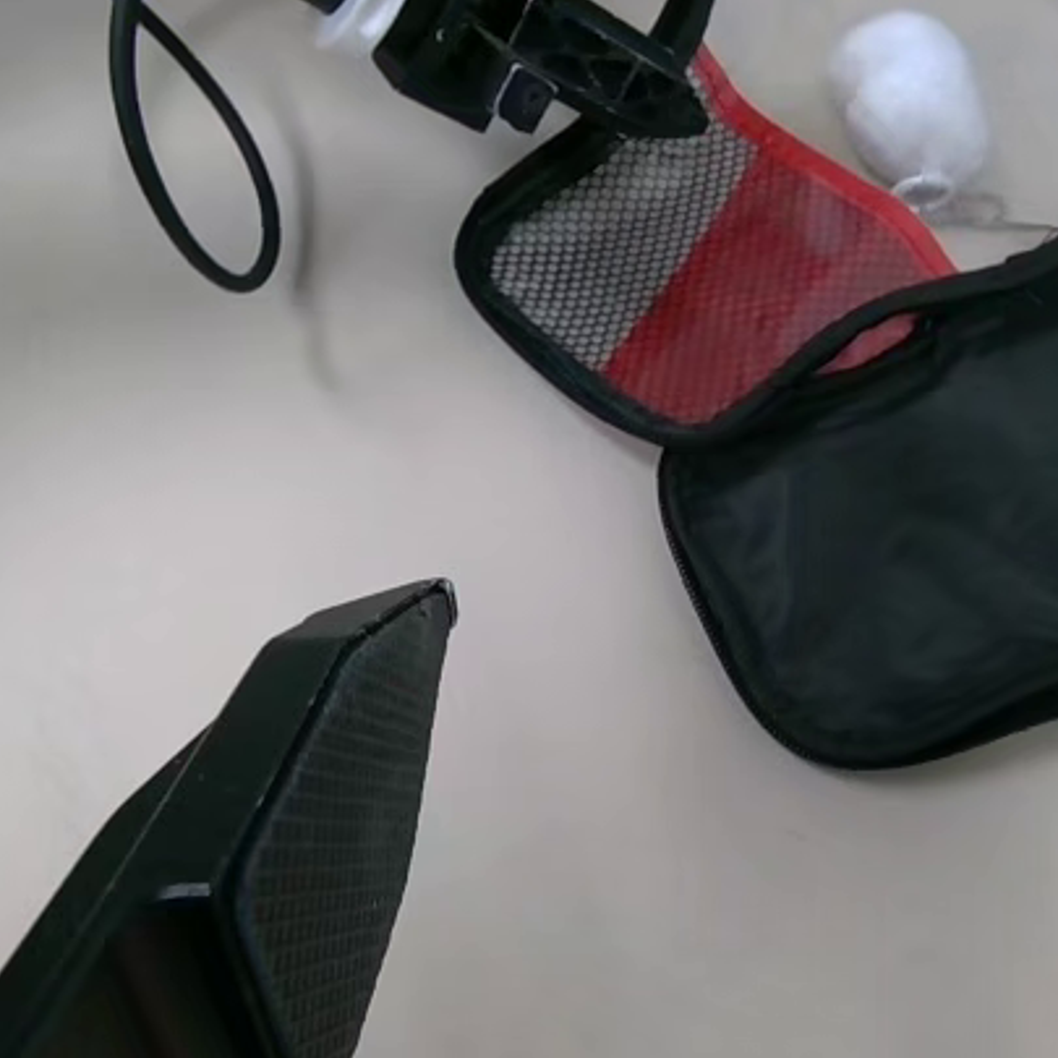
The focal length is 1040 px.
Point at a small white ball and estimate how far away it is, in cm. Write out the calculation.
Position in the image: (910, 90)
Edges: (879, 17), (944, 194)
Size in pixels = sqrt((944 - 879)**2 + (194 - 17)**2) = 189 px
Actual size ~ 6.2 cm
Depth = focal length * actual size / size in pixels = 1040 * 6.2 / 189 = 34.1 cm
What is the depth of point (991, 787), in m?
0.268
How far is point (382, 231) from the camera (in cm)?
32.2
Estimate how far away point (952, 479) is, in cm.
30.3
